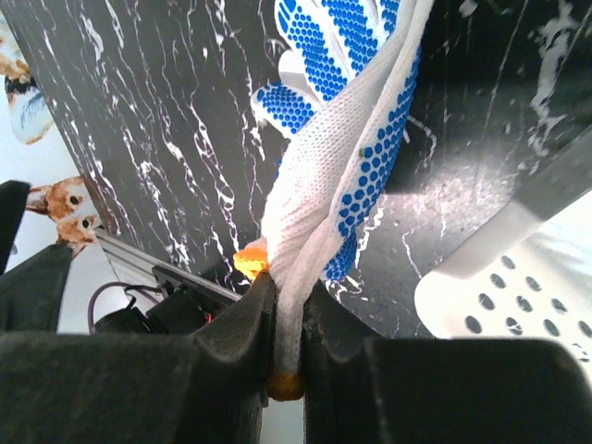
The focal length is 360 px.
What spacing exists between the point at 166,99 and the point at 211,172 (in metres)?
0.08

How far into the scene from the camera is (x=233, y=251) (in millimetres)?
389

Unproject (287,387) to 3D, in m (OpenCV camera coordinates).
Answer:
(-0.003, 0.046, 0.104)

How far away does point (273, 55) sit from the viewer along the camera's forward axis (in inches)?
9.26

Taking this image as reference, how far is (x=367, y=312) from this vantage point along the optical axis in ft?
0.97

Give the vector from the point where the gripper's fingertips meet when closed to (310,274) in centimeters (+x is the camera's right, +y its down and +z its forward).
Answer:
(0.7, -0.5, -3.8)

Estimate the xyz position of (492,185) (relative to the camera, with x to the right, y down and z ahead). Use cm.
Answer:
(10.1, -2.1, 18.6)

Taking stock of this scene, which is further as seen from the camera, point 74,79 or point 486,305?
point 74,79

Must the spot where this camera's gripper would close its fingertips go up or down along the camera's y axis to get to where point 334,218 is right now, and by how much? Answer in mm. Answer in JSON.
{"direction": "up", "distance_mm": 22}

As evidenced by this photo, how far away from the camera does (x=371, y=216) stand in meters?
0.25

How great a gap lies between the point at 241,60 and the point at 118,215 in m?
0.40

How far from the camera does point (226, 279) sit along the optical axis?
17.07 inches

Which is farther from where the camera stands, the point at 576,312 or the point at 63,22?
the point at 63,22

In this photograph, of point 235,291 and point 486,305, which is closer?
point 486,305

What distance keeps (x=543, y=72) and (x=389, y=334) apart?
8.26 inches

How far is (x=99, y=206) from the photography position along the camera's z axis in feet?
1.98

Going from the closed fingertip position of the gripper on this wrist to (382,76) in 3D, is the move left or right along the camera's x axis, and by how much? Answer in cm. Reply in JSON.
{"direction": "right", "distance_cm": 2.8}

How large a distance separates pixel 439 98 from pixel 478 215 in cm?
6.7

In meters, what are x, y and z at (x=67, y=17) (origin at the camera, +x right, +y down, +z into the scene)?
(-0.242, -0.221, 0.380)

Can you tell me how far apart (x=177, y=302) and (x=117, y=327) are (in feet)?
0.26

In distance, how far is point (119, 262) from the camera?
68.2 centimetres

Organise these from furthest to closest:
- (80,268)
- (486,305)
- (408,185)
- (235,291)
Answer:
(80,268) > (235,291) > (408,185) > (486,305)

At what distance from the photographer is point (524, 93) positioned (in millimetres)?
159

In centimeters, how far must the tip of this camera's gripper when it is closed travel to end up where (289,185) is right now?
4.9

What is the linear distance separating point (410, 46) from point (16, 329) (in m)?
0.22

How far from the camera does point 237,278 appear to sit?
415 millimetres

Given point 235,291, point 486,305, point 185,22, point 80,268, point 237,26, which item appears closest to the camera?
point 486,305
